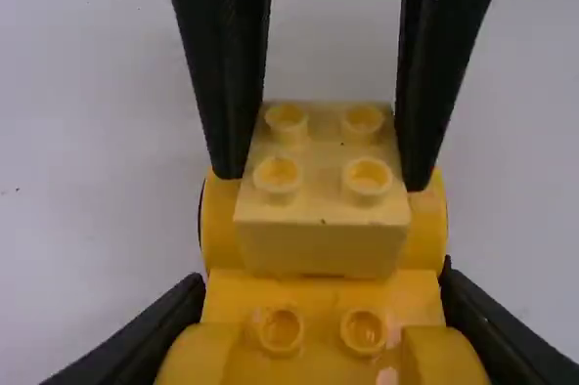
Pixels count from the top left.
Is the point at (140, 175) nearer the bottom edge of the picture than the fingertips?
No.
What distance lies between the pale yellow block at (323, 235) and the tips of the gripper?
Straight-line range from the fingertips to the pale yellow block at (323, 235): 32 millimetres.
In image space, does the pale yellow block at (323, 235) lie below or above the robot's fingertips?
The pale yellow block at (323, 235) appears above the robot's fingertips in the image.
